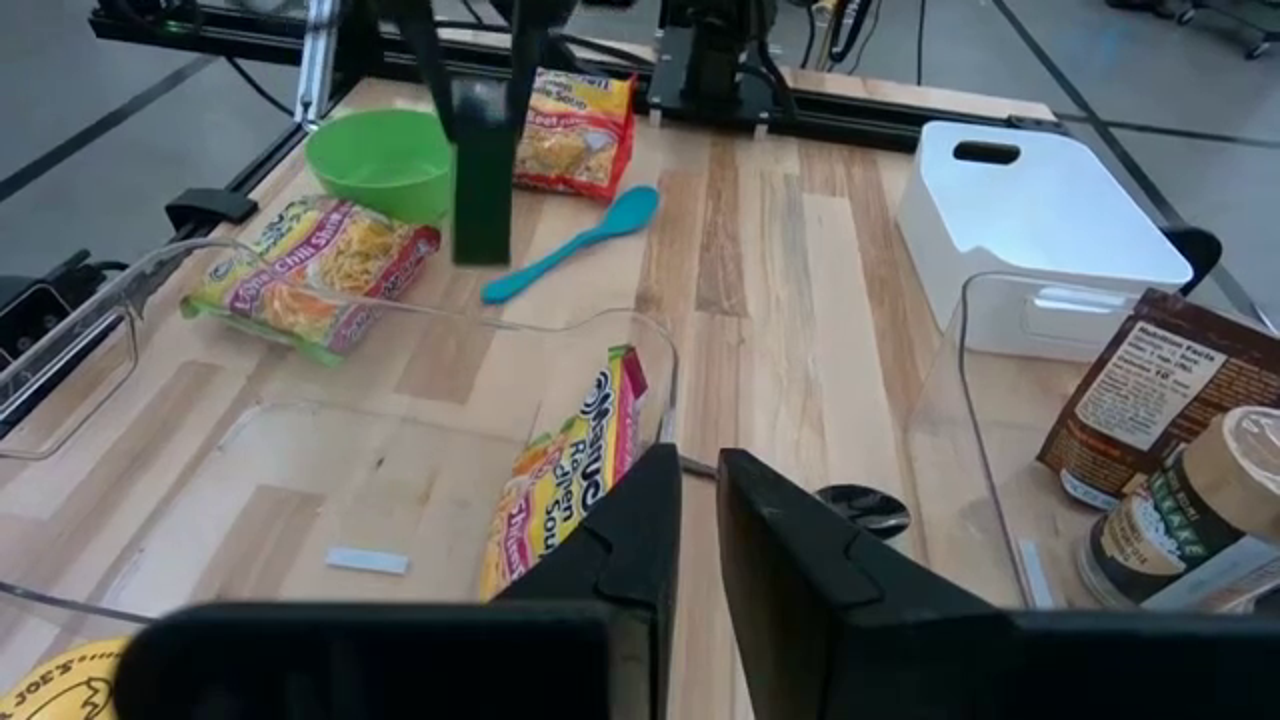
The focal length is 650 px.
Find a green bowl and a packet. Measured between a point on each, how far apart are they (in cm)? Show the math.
Green bowl: at (381, 153), depth ≈ 53.5 cm
Packet: at (575, 461), depth ≈ 26.6 cm
Difference in the image plane ≈ 28.4 cm
Depth difference = 53.5 − 26.6 = 26.9 cm
Distance = √(difference in the image plane² + depth difference²) = √(28.4² + 26.9²) = 39.1 cm
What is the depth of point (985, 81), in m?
3.160
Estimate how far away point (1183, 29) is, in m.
3.998
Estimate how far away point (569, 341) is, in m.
0.437
